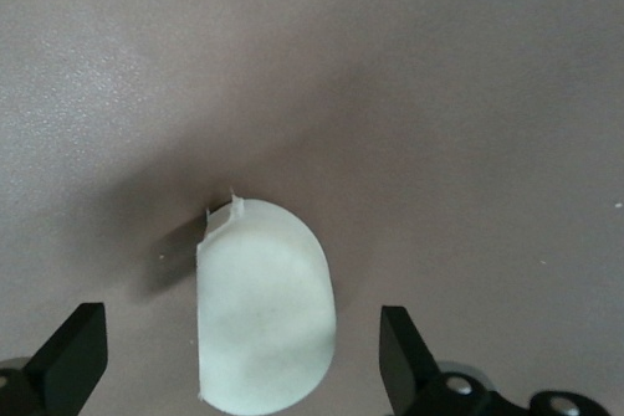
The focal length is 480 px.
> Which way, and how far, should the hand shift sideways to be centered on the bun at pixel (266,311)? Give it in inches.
Right by 0.3 inches
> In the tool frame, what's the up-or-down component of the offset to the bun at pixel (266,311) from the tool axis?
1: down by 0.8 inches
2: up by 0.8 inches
2
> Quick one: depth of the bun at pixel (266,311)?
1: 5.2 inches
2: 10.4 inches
1
